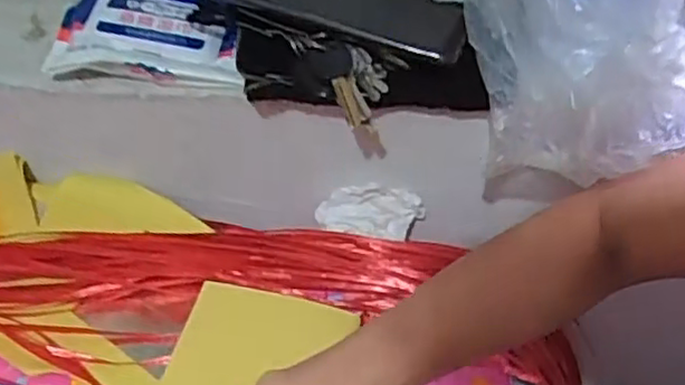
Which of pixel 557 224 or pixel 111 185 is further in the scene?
pixel 111 185

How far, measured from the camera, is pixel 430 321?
37.3 centimetres

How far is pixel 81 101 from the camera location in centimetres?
57.1

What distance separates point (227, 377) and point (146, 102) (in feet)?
0.699

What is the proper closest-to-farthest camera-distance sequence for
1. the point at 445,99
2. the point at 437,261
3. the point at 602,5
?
the point at 602,5 < the point at 445,99 < the point at 437,261

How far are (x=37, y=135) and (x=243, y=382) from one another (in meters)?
0.268

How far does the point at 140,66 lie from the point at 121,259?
0.474ft

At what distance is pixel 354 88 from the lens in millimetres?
497

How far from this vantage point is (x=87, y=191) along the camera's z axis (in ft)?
2.011

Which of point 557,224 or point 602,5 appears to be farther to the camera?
point 602,5

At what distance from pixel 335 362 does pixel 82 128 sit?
0.333 meters

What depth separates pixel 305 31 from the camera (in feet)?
1.667

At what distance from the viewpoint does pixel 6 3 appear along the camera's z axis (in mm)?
652

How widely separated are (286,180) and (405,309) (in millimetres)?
233

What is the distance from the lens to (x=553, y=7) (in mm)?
465

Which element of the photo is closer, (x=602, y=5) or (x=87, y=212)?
(x=602, y=5)

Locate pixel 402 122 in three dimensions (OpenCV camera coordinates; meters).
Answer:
(0.043, -0.049, 0.519)

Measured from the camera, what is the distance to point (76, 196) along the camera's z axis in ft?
2.017

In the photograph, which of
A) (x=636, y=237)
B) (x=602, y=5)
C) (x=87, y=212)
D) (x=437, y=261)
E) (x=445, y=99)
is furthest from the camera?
(x=87, y=212)

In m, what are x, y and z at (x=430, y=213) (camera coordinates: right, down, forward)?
(0.070, 0.017, 0.573)

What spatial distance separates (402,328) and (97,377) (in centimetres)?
26.6

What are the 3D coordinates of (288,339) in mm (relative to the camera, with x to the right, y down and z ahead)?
(-38, 105, 517)

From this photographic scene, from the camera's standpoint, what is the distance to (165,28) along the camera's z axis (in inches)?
22.77
